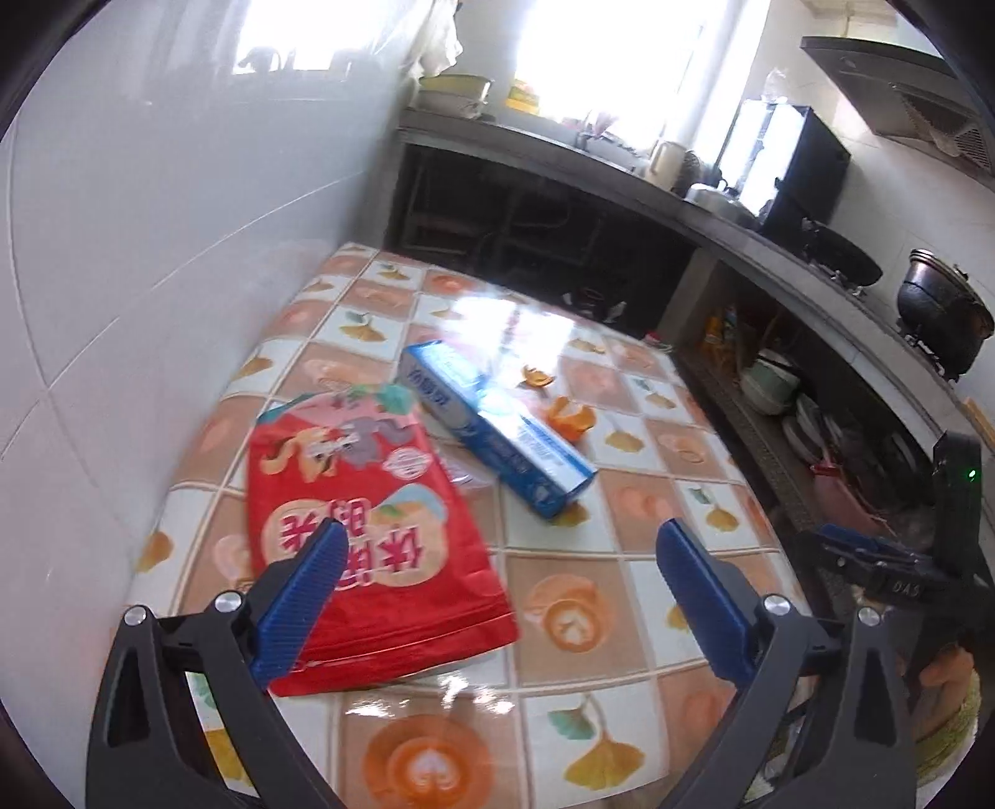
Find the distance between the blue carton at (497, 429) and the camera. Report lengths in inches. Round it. 12 in
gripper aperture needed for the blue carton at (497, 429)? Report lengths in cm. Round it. 6 cm
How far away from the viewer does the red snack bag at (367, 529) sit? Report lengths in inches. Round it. 8 in
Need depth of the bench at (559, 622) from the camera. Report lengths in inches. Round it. 9 in
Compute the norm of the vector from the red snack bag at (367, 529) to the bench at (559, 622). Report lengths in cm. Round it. 14 cm
